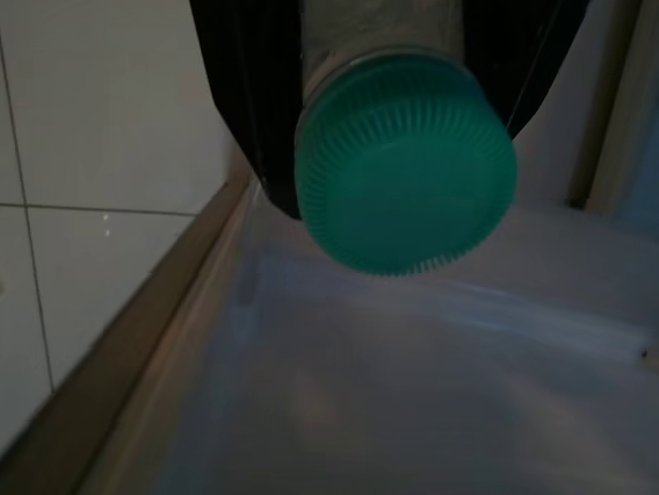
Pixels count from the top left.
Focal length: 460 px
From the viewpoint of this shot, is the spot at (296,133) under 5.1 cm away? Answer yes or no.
No.

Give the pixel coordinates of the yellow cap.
I'd need a view that shows the yellow cap, and this one doesn't.

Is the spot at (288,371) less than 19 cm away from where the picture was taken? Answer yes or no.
No.

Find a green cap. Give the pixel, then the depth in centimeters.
(405,169), 6 cm

